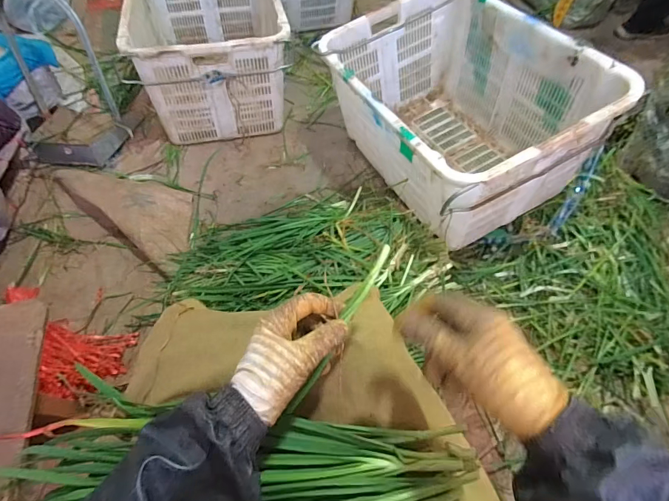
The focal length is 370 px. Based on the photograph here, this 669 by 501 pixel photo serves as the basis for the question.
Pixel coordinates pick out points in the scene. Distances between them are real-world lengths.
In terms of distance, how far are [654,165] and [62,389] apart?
1.65m

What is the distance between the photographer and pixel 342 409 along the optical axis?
1.340 ft

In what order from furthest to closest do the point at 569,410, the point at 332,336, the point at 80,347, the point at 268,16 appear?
the point at 268,16 > the point at 80,347 > the point at 332,336 > the point at 569,410

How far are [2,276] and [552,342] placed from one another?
1.38 m

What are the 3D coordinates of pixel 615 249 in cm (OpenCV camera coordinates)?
(73.4, -0.5, 101.1)

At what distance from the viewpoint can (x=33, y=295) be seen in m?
0.90

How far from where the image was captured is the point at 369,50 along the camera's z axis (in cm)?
110.8

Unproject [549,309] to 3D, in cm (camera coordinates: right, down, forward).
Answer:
(51.0, 13.9, 91.8)

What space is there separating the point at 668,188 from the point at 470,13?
2.646 ft

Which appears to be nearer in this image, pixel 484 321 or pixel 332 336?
pixel 484 321

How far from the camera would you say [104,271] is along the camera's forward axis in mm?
974

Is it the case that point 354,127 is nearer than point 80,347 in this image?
No

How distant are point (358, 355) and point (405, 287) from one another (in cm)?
43.9

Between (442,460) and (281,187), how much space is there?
93.8cm

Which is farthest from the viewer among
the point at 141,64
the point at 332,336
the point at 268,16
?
the point at 268,16

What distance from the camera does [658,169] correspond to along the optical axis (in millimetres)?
1158

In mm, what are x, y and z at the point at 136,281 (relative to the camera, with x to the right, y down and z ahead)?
(-520, 80, 957)

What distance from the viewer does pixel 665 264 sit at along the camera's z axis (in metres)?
1.04

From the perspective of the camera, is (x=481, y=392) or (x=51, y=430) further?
(x=51, y=430)

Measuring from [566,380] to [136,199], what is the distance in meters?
1.18

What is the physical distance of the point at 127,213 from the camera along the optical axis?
39.73 inches

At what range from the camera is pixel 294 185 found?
46.60 inches

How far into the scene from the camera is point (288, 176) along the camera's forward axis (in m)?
1.20
